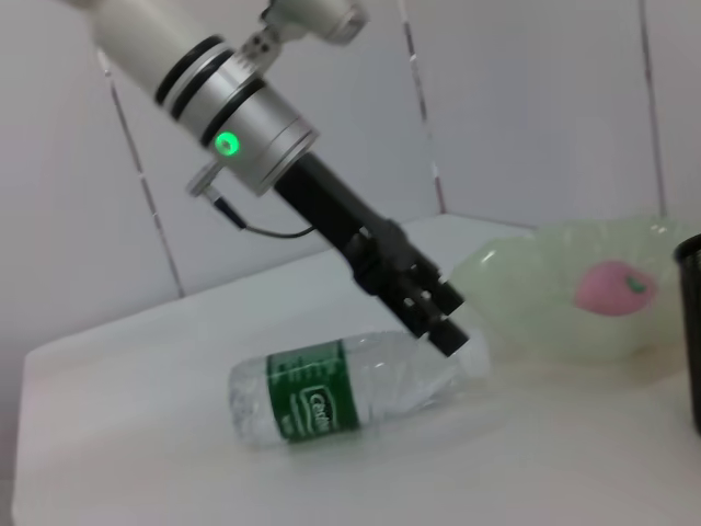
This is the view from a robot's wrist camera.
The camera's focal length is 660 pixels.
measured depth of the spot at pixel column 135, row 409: 0.571 meters
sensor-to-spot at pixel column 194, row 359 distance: 0.649 meters
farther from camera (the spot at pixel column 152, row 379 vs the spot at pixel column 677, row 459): The spot at pixel column 152, row 379
